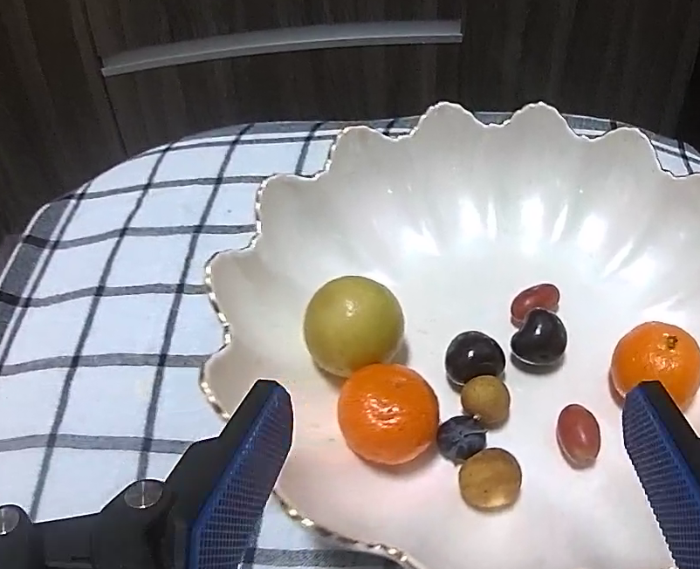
Estimate depth: the spot at (197, 73).
(a) 78 centimeters
(b) 112 centimeters
(c) 54 centimeters
(d) 161 centimeters
Answer: a
For the fruit dish @ (639, 213) and the spot at (525, 475), whose distance to the camera is larger?
(a) the fruit dish @ (639, 213)
(b) the spot at (525, 475)
Answer: a
which is nearer, the spot at (215, 260) or the spot at (642, 49)
(a) the spot at (642, 49)
(b) the spot at (215, 260)
Answer: b
In this picture, how far from the camera is the spot at (659, 249)?
(a) 117 centimeters
(b) 27 centimeters
(c) 56 centimeters
Answer: b
